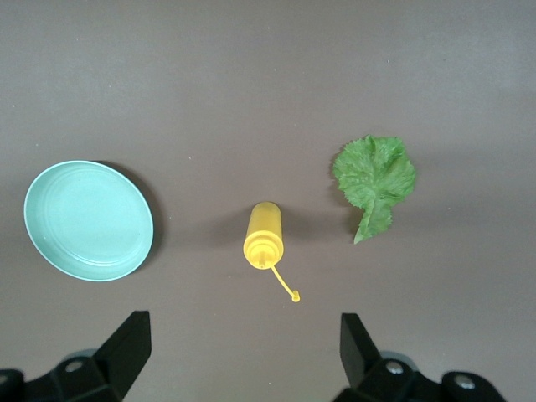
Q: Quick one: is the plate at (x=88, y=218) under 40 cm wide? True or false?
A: true
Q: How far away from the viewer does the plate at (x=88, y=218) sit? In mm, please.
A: 514 mm
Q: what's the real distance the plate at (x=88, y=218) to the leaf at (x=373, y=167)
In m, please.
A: 0.451 m
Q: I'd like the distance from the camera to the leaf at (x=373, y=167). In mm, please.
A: 481 mm
